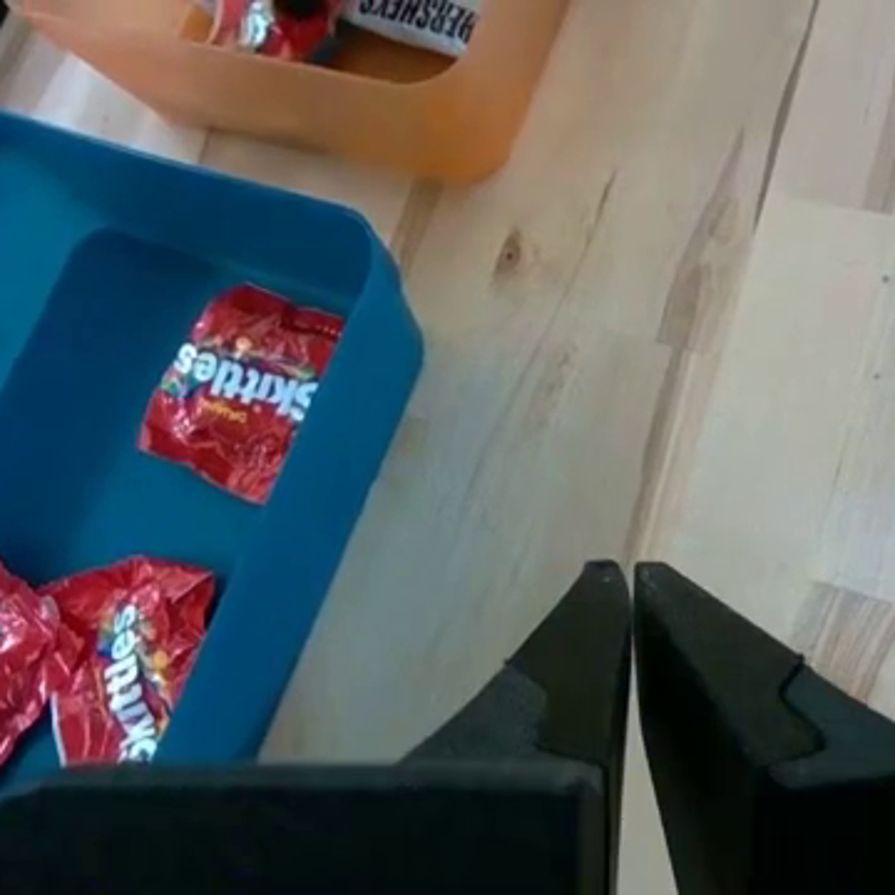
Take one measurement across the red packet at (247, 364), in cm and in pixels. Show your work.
Real size ~ 6.9 cm
Opposite edges: (198, 471), (279, 298)
Size in the image = sqrt((279 - 198)**2 + (471 - 298)**2) = 191 px
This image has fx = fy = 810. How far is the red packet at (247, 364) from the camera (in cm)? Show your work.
Depth = focal length * real size / size in the image = 810 * 6.9 / 191 = 29.3 cm
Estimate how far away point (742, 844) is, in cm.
6.2
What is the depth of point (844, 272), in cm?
27.2
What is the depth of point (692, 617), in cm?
8.6
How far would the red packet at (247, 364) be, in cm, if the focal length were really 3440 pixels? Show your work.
Depth = focal length * real size / size in the image = 3440 * 6.9 / 191 = 124.3 cm
